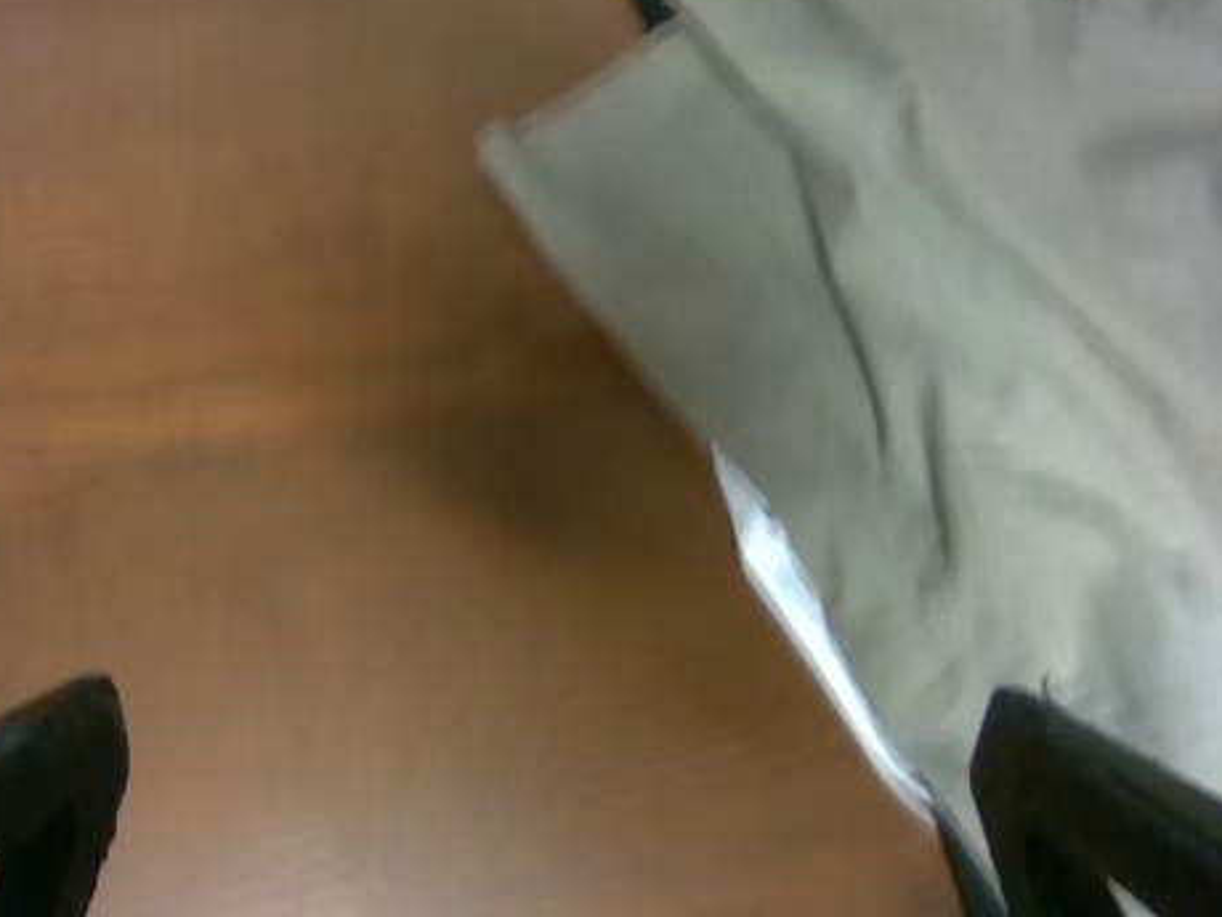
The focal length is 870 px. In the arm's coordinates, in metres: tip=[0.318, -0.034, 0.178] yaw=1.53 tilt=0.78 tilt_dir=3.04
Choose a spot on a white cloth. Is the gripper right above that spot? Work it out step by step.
White cloth: pixel (962, 213)
Going straight down, the gripper lands at: (517, 752)
Offset right in the image: about 0.151 m
Offset up in the image: about 0.176 m
Image right, in the arm's axes = (cos(yaw), sin(yaw)) = (cos(1.53), sin(1.53)) = (0.041, 0.999)
Image up, in the arm's axes = (-sin(yaw), cos(yaw)) = (-0.999, 0.041)
Move = offset right * image right + offset up * image up = 0.151 * (0.041, 0.999) + 0.176 * (-0.999, 0.041) = (-0.170, 0.158) m
Target = tip + move = (0.318, -0.034) + (-0.170, 0.158) = (0.148, 0.124) m
Length of the move = sqrt((-0.170)^2 + 0.158^2) = 0.232 m
Lined up (within 0.02 m)? 0.232 >= 0.02, so no
